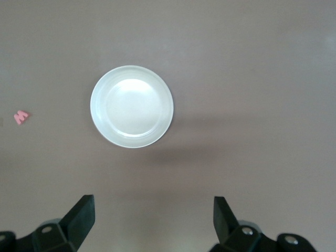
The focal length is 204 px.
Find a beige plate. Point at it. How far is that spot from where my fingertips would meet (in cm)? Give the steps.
Where the fingertips would meet: pixel (156, 200), depth ≈ 16.4 cm
Beige plate: pixel (132, 106), depth ≈ 50.5 cm
Ahead = object depth - fingertip depth = 50.5 - 16.4 = 34.1 cm
Right of the fingertips ≈ -8.2 cm
Down from the fingertips ≈ -11.1 cm
Total distance = sqrt(ahead^2 + right^2 + down^2) = sqrt(34.1^2 + (-8.2)^2 + (-11.1)^2) = 36.8 cm
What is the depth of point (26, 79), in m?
0.494
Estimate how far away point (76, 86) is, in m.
0.498
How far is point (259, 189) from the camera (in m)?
0.552
